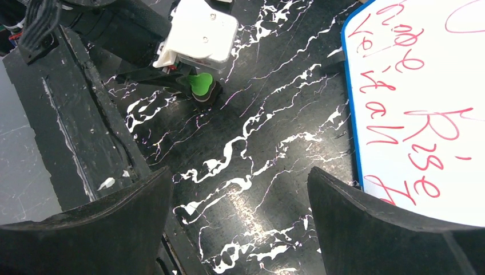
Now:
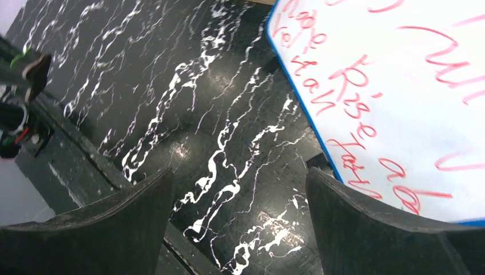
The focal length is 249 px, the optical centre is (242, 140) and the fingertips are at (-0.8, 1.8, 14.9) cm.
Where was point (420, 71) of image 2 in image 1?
out of view
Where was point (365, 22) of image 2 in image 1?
out of view
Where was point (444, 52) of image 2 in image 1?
out of view
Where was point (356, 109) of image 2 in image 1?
[425, 160]
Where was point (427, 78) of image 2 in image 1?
out of view
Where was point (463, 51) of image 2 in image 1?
out of view
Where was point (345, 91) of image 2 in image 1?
[419, 135]
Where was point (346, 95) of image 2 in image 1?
[418, 140]
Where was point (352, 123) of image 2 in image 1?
[412, 172]
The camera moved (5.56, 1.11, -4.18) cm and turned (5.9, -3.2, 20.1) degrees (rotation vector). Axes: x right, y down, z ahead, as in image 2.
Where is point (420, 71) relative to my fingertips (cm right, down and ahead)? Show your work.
Match in image 1: out of view, so can't triangulate
Depth by eye ≈ 18.3 cm
Right of the camera = (x − centre x) × depth ÷ focal length = (420 − 242) × 18.3 ÷ 249 = 13.1 cm
Down from the camera = (y − centre y) × depth ÷ focal length = (71 − 140) × 18.3 ÷ 249 = -5.1 cm
From the fingertips = (right, down, depth) − fingertips = (13.1, -5.1, 18.3) − (-0.8, 1.8, 14.9) = (13.9, -6.9, 3.4) cm
Is that point where the fingertips would close? no
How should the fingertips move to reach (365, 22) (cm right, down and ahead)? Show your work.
Match in image 1: out of view, so can't triangulate
Depth by eye ≈ 21.4 cm
Right of the camera ≈ 10.7 cm
Down from the camera ≈ -10.3 cm
From the fingertips = (right, down, depth) − fingertips = (10.7, -10.3, 21.4) − (-0.8, 1.8, 14.9) = (11.5, -12.1, 6.5) cm
Is that point where the fingertips would close? no
